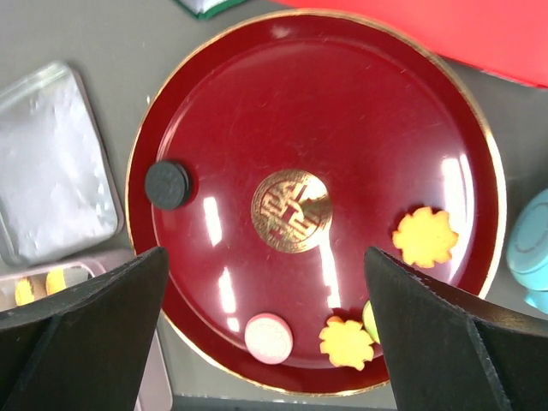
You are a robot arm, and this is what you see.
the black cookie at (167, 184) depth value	302 millimetres.
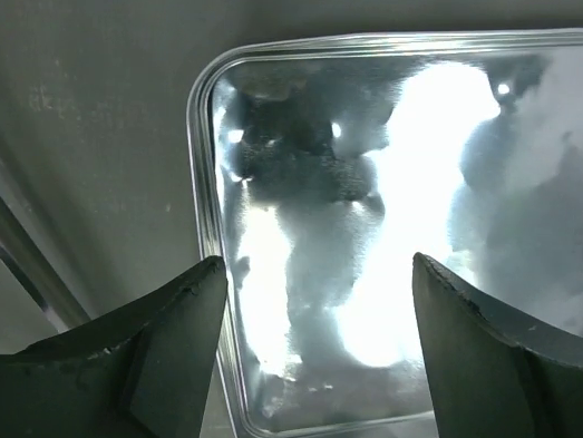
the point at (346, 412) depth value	214 millimetres.
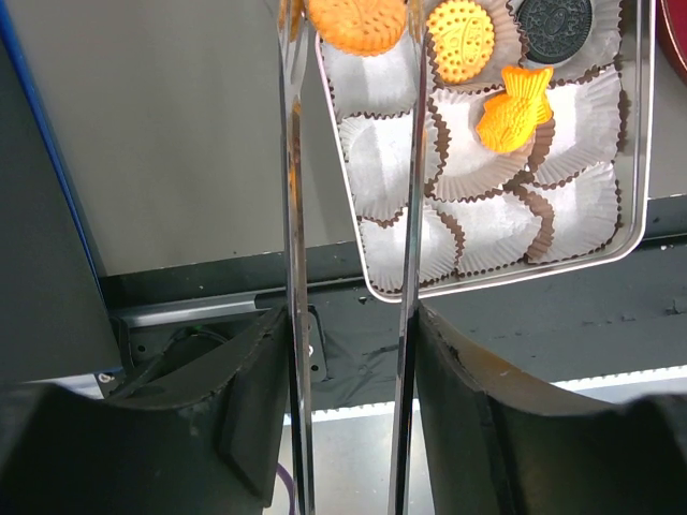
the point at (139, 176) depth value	307 millimetres.
